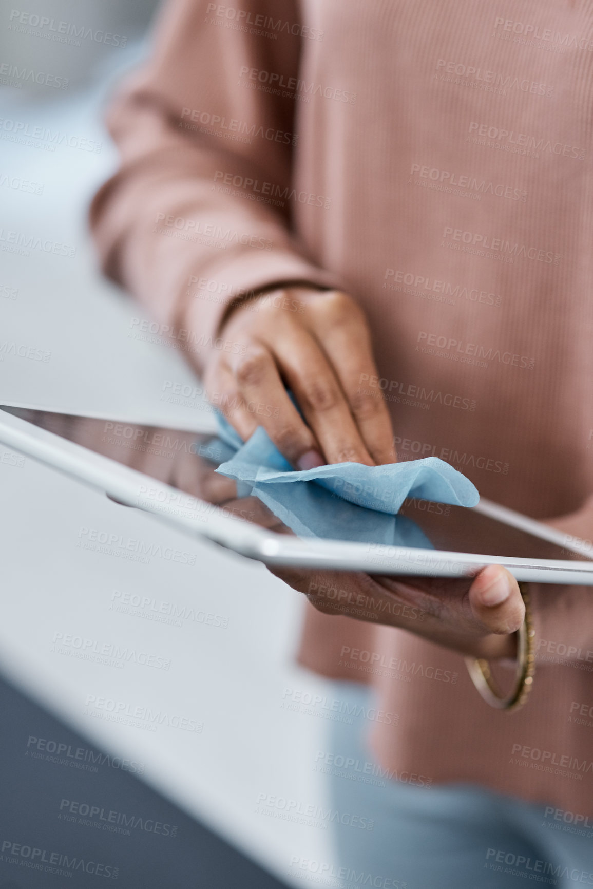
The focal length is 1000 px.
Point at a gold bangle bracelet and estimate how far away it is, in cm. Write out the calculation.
Pixel: (522, 667)
Endpoints: (493, 706), (526, 585)
Span in the image = √((526 - 493)² + (706 - 585)²) = 125 px
Physical span ≈ 6.7 cm
Distance from the camera = focal length · physical span / span in the image = 1000 · 6.7 / 125 = 53.6 cm
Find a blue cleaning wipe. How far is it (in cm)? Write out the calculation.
Pixel: (346, 476)
Endpoints: (222, 464), (477, 494)
Span in the image = √((477 - 222)² + (494 - 464)²) = 257 px
Physical span ≈ 12.5 cm
Distance from the camera = focal length · physical span / span in the image = 1000 · 12.5 / 257 = 48.6 cm
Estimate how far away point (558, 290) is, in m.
0.597
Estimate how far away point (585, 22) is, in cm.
55.0
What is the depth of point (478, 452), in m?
0.644
